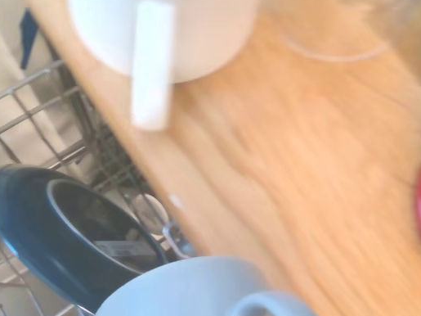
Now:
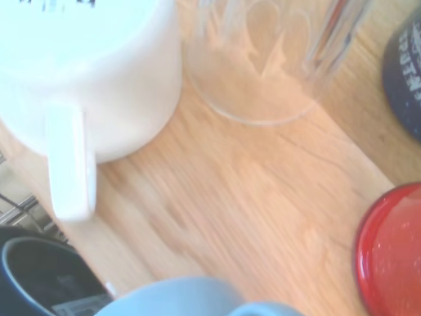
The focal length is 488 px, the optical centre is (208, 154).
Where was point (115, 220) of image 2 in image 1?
[184, 139]
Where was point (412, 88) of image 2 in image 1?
out of view
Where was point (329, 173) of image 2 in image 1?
[395, 113]
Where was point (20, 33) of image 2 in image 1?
out of view
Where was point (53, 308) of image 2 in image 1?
[96, 243]
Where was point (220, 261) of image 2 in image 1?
[283, 187]
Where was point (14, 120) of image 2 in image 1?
[96, 29]
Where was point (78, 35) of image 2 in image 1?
out of view
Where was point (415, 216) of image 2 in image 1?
out of view
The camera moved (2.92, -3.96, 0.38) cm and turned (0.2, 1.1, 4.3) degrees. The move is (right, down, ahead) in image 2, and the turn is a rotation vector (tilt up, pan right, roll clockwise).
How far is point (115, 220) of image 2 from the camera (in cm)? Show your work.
Same point in image 1: (184, 139)
Lens distortion: small
Corrected for the turn = (184, 139) rotated by (-0.2, -1.1, -4.3) degrees = (174, 143)
Shift in y = 143 - 220 = -77 px
Pixels from centre = 143 - 154 = -11 px
Depth = (focal length * move down - pixels from centre * move ahead) / shift = (488 * (-3.96) - (-11) * 0.38) / (-77) = (-1932.48 - (-4.18)) / (-77) = -1928.3 / (-77) = 25.0 cm
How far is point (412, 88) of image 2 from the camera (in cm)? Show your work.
Same point in image 1: out of view, so can't triangulate
Estimated depth ≈ 25.5 cm
